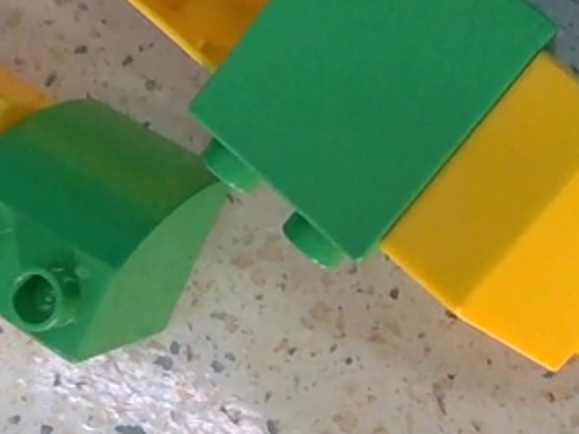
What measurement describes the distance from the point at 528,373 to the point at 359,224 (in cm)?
4.5

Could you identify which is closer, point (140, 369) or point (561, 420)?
point (561, 420)

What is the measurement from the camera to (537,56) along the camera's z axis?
9.4 cm

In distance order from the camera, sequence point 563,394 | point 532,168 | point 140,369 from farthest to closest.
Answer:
point 140,369 → point 563,394 → point 532,168

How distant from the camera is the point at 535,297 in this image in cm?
10.1

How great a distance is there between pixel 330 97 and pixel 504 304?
0.111ft

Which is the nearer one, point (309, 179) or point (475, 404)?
point (309, 179)

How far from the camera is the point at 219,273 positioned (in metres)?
0.14

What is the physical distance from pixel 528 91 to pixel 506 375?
5.3 centimetres

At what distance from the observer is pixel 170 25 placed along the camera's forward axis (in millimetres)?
118

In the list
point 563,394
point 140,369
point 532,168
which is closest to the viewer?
point 532,168

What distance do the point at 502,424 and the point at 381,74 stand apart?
0.06 metres

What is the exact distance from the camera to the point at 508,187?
0.10m

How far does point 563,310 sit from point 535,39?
3.5 centimetres

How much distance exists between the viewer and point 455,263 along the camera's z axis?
98 mm

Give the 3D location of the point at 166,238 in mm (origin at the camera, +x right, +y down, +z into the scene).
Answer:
(-19, 3, 126)

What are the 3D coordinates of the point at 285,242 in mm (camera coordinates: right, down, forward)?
(-1, 4, 138)

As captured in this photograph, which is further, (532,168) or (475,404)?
(475,404)

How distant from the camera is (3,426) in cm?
15.8

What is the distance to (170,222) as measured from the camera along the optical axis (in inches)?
4.91

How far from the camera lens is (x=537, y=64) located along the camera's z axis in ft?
0.31

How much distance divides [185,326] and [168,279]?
0.044 ft

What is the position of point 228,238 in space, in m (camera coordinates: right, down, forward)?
(-0.011, 0.004, 0.141)
